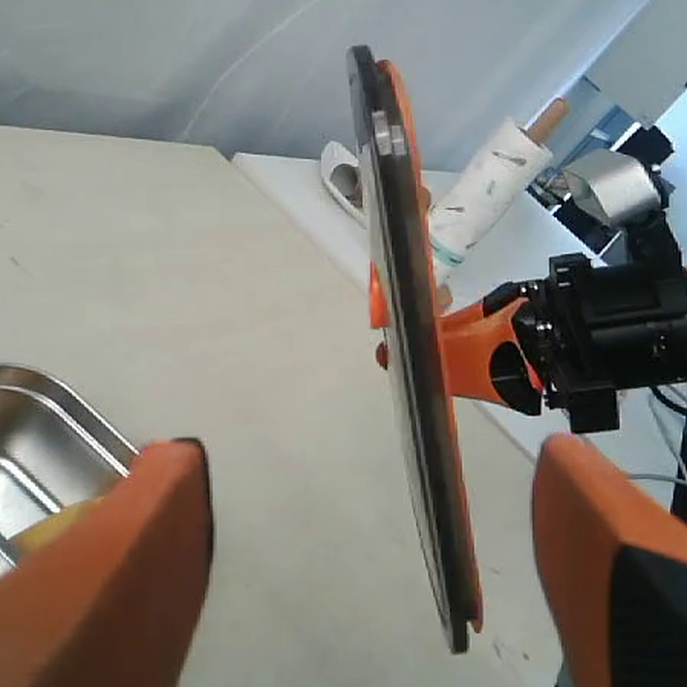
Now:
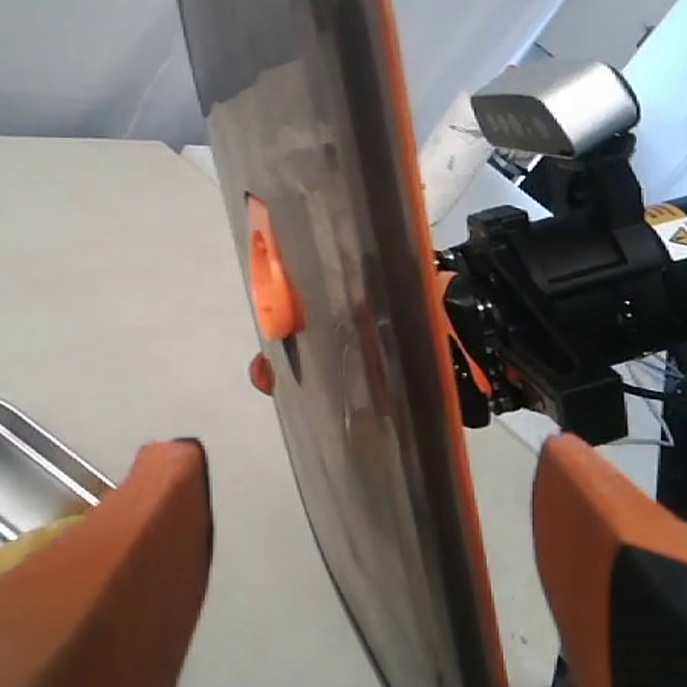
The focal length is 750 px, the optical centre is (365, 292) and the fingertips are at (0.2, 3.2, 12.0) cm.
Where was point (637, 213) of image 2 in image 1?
[675, 269]
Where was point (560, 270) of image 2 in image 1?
[605, 306]
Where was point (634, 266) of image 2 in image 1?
[665, 311]
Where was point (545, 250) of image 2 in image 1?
[597, 290]
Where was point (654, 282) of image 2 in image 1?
out of view
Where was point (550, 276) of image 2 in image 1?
[596, 310]
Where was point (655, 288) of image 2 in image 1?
out of view
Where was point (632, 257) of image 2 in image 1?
[665, 303]
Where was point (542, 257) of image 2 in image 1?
[593, 295]
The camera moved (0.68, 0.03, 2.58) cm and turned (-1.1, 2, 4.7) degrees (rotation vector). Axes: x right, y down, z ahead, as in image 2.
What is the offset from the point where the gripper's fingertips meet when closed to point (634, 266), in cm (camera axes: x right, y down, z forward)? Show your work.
Same point in image 1: (665, 311)
Lens distortion: small
Corrected for the turn = (665, 311) rotated by (1.1, -2, -4.7) degrees = (635, 273)
Disparity in y = 273 − 266 = 7 px, too small to triangulate
Estimated depth ≈ 31.4 cm
Right of the camera = (x − centre x) × depth / focal length = (634 − 365) × 31.4 / 750 = 11.3 cm
Down from the camera = (y − centre y) × depth / focal length = (266 − 292) × 31.4 / 750 = -1.1 cm
From the fingertips = (right, down, depth) − fingertips = (11.3, -1.1, 31.4) − (0.2, 3.2, 12.0) = (11.1, -4.3, 19.4) cm
If I closed now, would that point be between the fingertips? no
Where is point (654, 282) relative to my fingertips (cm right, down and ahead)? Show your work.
Same point in image 1: out of view, so can't triangulate
Estimated depth ≈ 31.6 cm
Right of the camera = (x − centre x) × depth / focal length = (654 − 365) × 31.6 / 750 = 12.2 cm
Down from the camera = (y − centre y) × depth / focal length = (282 − 292) × 31.6 / 750 = -0.4 cm
From the fingertips = (right, down, depth) − fingertips = (12.2, -0.4, 31.6) − (0.2, 3.2, 12.0) = (12.0, -3.6, 19.6) cm
If I closed now, would that point be between the fingertips? no
